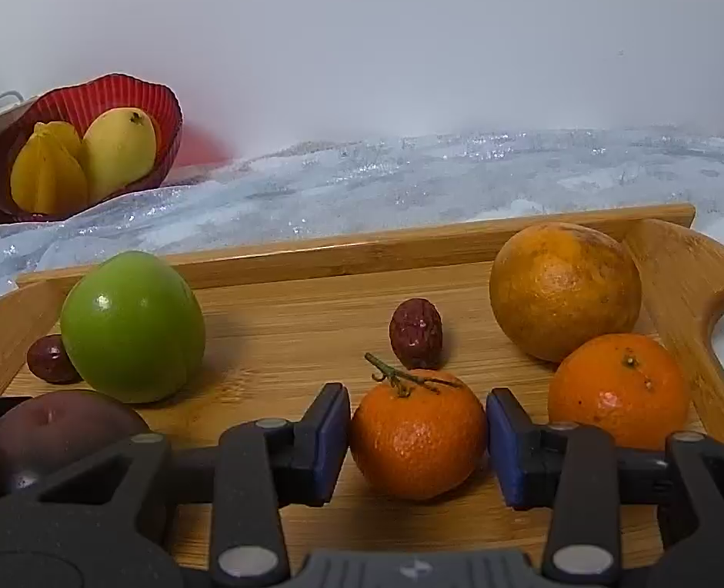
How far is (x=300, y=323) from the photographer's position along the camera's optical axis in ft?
0.83

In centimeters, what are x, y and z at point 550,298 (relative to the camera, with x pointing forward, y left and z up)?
(17.4, -5.9, -0.2)

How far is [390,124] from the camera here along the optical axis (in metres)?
0.62

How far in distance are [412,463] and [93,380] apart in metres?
0.14

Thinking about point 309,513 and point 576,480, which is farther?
point 309,513

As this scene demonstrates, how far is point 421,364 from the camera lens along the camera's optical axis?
20.7 cm

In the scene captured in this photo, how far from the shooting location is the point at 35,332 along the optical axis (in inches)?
11.12

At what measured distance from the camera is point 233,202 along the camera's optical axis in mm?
435

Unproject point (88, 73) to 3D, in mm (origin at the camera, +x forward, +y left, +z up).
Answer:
(634, 356, 273)

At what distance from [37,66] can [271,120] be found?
13.78 inches

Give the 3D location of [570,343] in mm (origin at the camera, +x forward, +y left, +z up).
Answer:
(175, -66, -16)

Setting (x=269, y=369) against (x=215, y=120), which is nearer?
(x=269, y=369)

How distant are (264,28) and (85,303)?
48.3cm

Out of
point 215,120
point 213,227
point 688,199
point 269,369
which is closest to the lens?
point 269,369

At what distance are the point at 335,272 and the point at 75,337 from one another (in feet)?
0.42

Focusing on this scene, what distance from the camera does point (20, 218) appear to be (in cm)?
47.1

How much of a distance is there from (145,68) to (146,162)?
0.21 metres

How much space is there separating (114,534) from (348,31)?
1.977 ft

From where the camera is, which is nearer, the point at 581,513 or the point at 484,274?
the point at 581,513

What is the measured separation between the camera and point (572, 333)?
17.2 centimetres

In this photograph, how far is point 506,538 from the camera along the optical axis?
0.474ft

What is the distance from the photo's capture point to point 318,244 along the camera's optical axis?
0.28 meters

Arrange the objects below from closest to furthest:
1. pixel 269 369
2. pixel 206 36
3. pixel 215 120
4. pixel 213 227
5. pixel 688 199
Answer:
pixel 269 369, pixel 688 199, pixel 213 227, pixel 206 36, pixel 215 120
